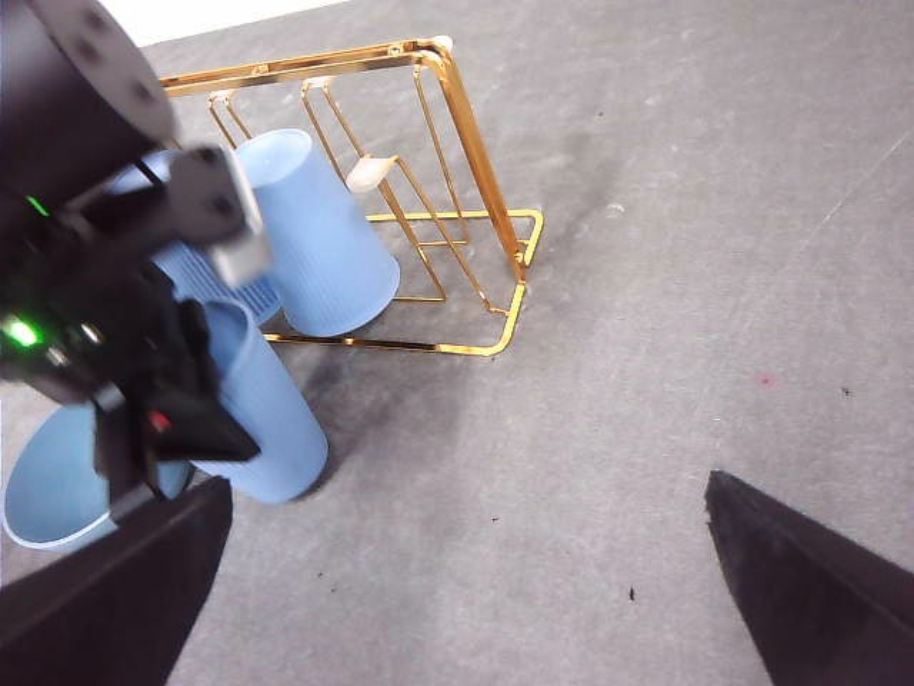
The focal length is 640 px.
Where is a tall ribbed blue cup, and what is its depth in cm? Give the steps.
Pixel: (334, 270)
Edges: (280, 130), (356, 328)
Span in the image = sqrt((356 - 280)^2 + (328 - 130)^2) = 212 px
Physical span ≈ 12.4 cm
Distance from the camera = focal length * physical span / span in the image = 640 * 12.4 / 212 = 37.4 cm
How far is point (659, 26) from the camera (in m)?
0.56
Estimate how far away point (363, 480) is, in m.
0.39
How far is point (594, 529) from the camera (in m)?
0.33
